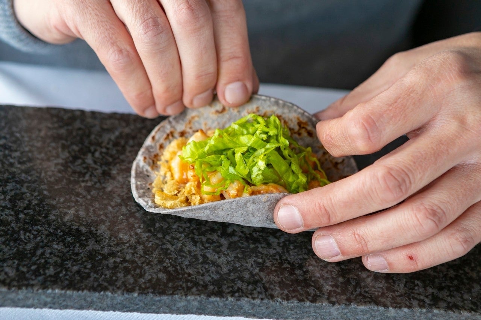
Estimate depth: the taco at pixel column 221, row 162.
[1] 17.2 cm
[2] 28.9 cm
2
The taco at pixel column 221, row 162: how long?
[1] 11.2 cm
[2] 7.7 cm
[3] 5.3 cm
1
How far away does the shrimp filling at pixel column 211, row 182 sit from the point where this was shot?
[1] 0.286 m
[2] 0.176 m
1
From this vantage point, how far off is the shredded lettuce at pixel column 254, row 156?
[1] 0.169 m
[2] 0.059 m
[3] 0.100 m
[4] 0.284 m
4
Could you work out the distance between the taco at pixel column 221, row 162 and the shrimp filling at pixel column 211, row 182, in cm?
1.1 cm
